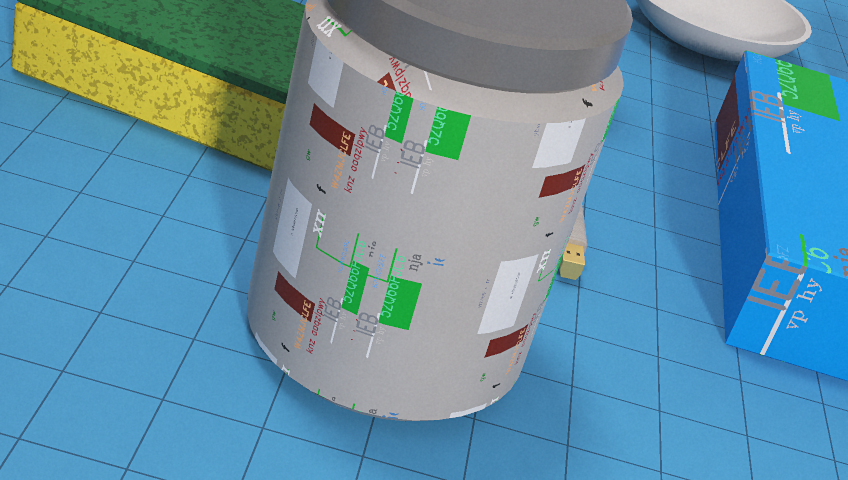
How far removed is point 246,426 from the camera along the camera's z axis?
1.119 feet

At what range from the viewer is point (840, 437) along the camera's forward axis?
0.401m

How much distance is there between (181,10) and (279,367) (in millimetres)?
172

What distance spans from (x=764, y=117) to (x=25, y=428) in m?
0.315

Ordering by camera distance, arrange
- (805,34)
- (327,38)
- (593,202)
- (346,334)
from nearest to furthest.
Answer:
1. (327,38)
2. (346,334)
3. (593,202)
4. (805,34)

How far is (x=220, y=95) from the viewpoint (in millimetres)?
443

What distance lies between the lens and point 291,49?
1.512ft

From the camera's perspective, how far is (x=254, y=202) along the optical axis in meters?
0.434

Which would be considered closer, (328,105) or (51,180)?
(328,105)

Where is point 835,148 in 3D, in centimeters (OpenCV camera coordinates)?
(16.2, -3.6, 49.2)

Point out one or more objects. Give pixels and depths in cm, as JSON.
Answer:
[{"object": "sponge", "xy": [171, 63], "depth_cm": 44.5}]

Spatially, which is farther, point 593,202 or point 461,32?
point 593,202

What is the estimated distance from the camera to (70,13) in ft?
1.468

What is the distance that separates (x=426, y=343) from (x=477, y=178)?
2.08 inches

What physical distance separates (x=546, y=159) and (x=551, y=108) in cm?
1.3

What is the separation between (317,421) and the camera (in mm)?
349

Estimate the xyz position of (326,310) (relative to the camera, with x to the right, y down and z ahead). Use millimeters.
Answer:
(-26, 19, 336)

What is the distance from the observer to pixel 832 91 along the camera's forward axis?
1.778 feet
